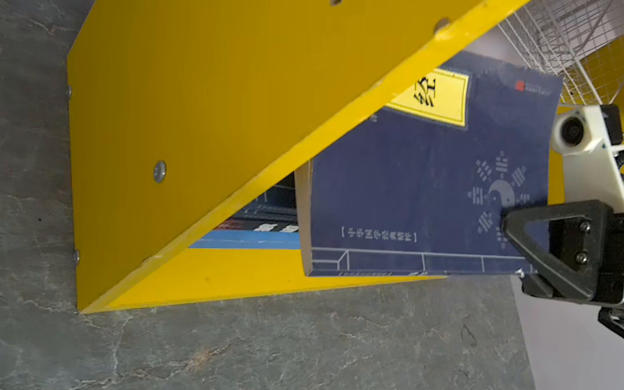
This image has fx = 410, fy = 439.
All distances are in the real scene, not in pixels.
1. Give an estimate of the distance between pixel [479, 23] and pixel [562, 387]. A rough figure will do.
0.89 metres.
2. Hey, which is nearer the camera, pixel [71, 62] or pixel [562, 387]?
Pixel [71, 62].
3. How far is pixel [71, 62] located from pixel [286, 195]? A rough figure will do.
0.24 metres.
